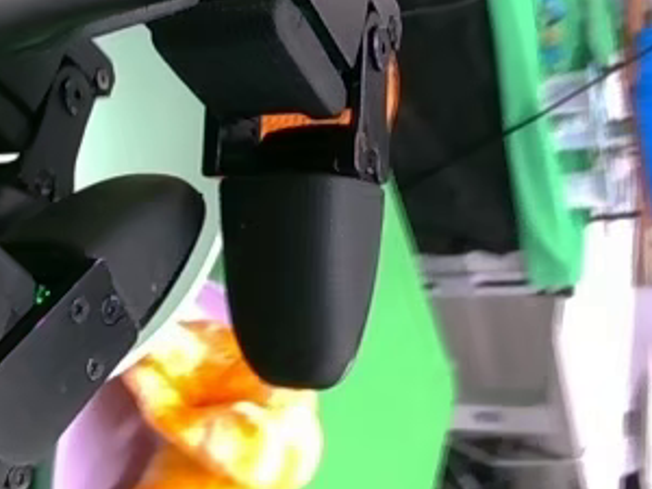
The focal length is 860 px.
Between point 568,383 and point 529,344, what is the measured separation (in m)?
0.079

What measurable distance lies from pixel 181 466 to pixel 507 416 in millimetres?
1100

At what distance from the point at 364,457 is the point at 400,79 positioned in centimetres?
49.9

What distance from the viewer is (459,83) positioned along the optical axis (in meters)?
1.010

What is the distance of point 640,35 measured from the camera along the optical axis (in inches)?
45.20

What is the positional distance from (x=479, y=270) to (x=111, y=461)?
825 millimetres

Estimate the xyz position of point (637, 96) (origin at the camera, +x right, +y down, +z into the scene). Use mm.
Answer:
(395, -188, 1098)

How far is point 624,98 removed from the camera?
3.674 feet

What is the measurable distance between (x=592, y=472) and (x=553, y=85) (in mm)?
709

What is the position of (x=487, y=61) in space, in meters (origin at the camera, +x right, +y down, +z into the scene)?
(0.185, -0.210, 0.986)

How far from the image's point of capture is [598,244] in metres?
1.536

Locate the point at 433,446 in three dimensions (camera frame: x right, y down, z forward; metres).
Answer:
(0.102, 0.193, 0.837)

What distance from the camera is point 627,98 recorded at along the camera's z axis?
1.120 meters

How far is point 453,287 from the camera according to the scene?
121.1cm

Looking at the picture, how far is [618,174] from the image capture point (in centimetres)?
116.0

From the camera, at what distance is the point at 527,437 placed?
1.473 meters

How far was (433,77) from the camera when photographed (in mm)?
1013

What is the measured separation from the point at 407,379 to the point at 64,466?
44.0cm
